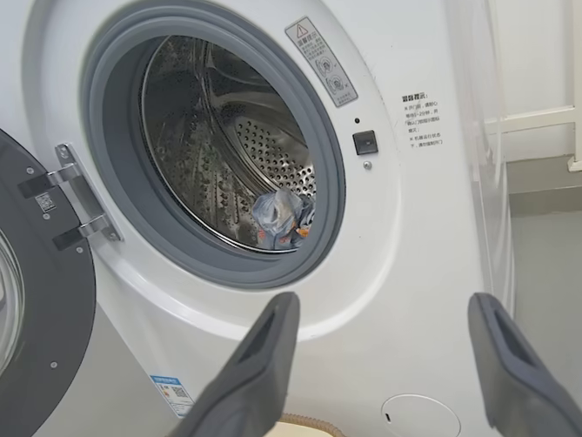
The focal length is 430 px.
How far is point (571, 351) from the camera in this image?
0.592 meters

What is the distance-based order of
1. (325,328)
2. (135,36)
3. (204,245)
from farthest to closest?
(204,245)
(325,328)
(135,36)

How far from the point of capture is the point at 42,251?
53.1 centimetres

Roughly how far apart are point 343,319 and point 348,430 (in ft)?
0.664

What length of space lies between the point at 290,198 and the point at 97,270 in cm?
28.1

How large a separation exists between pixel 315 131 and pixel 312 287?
0.192m

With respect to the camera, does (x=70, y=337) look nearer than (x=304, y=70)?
No

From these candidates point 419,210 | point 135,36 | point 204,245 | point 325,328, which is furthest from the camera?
point 204,245

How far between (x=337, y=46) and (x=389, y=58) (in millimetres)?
51

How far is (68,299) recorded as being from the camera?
549 millimetres

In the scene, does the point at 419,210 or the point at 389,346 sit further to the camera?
the point at 389,346

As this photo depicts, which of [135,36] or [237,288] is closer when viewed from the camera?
[135,36]

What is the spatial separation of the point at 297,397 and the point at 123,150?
1.268 feet

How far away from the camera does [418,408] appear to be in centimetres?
49.2

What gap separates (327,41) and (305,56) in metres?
0.024

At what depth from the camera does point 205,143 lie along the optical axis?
0.773 m

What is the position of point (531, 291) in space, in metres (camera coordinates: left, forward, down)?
(-0.463, 0.748, 0.140)

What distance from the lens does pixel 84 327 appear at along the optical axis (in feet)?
1.844

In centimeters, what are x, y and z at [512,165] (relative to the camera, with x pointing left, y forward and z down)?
(-57.9, 103.7, -14.0)

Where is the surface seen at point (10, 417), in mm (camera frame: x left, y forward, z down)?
(305, 507, 218)

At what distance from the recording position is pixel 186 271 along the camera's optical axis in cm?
57.8

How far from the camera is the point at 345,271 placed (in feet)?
1.526

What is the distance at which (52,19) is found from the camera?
1.554 ft
